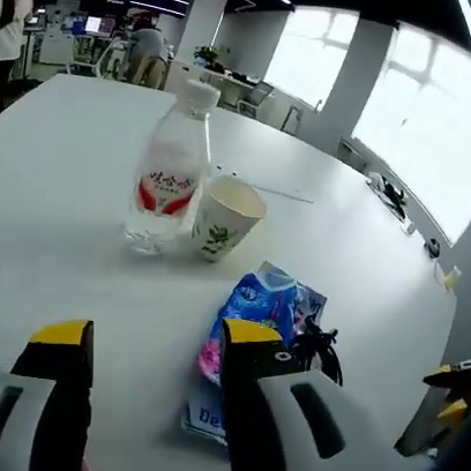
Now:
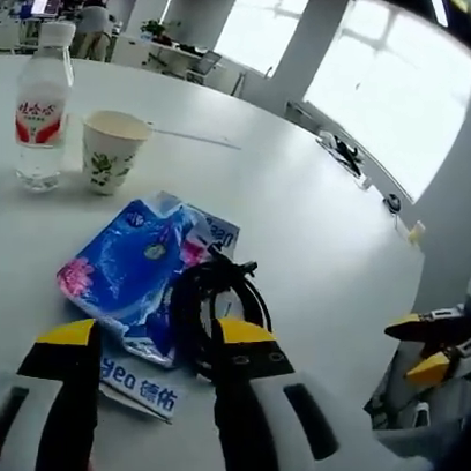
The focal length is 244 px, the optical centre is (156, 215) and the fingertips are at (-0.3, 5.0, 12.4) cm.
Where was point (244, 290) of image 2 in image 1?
[326, 354]
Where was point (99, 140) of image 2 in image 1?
[224, 215]
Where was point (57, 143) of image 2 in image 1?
[181, 214]
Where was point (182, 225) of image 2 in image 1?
[294, 303]
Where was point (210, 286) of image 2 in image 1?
[305, 354]
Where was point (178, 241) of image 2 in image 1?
[291, 318]
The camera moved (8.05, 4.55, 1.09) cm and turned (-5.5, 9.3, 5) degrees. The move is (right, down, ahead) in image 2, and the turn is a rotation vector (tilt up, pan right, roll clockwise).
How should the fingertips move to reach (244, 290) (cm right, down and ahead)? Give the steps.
Same point in image 1: (326, 354)
Lens distortion: too large to triangulate
Estimated depth ≈ 22.0 cm
Right of the camera ≈ 8.5 cm
Down from the camera ≈ 7.4 cm
Offset = (right, down, depth) - fingertips = (8.5, 7.4, 22.0) - (-0.3, 5.0, 12.4) = (8.8, 2.4, 9.6) cm
Between the fingers? no
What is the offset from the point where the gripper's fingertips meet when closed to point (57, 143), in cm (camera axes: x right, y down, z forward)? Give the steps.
Same point in image 1: (181, 214)
Lens distortion: too large to triangulate
Estimated depth ≈ 21.0 cm
Right of the camera ≈ -9.4 cm
Down from the camera ≈ -6.7 cm
Offset = (right, down, depth) - fingertips = (-9.4, -6.7, 21.0) - (-0.3, 5.0, 12.4) = (-9.1, -11.7, 8.6) cm
Between the fingers? no
